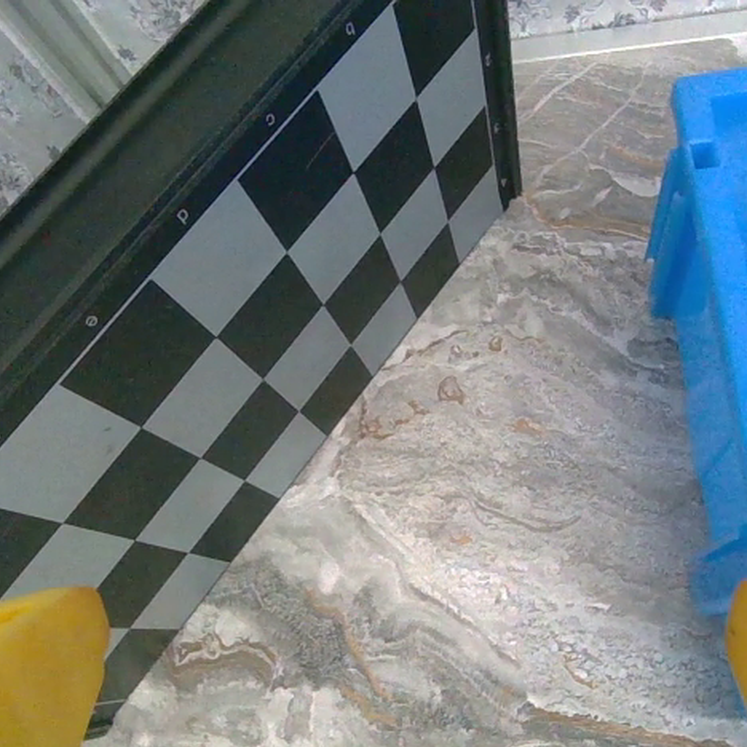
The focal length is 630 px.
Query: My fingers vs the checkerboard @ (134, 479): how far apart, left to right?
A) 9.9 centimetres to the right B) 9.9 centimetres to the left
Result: B) 9.9 centimetres to the left
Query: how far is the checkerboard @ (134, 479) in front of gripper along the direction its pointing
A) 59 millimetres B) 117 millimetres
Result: B) 117 millimetres
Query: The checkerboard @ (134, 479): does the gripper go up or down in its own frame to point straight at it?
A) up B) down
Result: B) down
